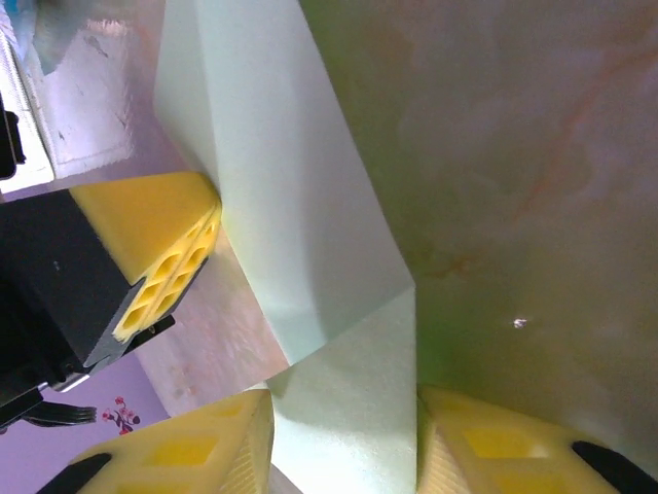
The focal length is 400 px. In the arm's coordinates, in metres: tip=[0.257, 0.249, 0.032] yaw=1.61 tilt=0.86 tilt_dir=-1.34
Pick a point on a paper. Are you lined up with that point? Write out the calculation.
Paper: at (287, 205)
Spot straight below the gripper: (355, 391)
Gap right in the image ≈ -0.041 m
Gap up in the image ≈ 0.031 m
Image right, in the arm's axes = (cos(yaw), sin(yaw)) = (cos(1.61), sin(1.61)) = (-0.039, 0.999)
Image up, in the arm's axes = (-sin(yaw), cos(yaw)) = (-0.999, -0.039)
Move = gap right · image right + gap up · image up = -0.041 · (-0.039, 0.999) + 0.031 · (-0.999, -0.039) = (-0.029, -0.042) m
New position = tip + move = (0.257, 0.249) + (-0.029, -0.042) = (0.228, 0.207) m
Length of the move = √((-0.029)² + (-0.042)²) = 0.051 m
Lined up (within 0.02 m)? 0.051 ≥ 0.02, so no
